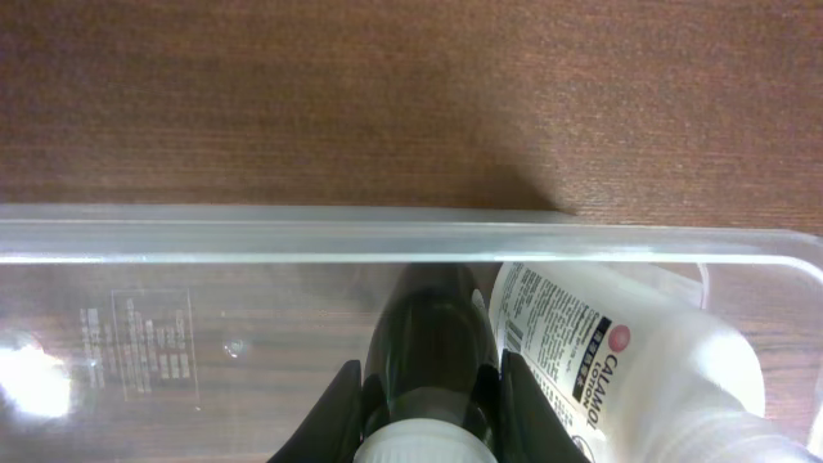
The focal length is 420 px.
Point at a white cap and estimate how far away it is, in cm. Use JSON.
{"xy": [421, 439], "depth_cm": 6.8}
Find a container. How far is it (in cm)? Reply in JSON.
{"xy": [250, 283], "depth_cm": 17.4}
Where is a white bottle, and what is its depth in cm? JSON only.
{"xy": [647, 368], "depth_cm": 9.1}
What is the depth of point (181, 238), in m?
0.073
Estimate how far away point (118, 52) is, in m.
0.152
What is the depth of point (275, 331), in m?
0.179
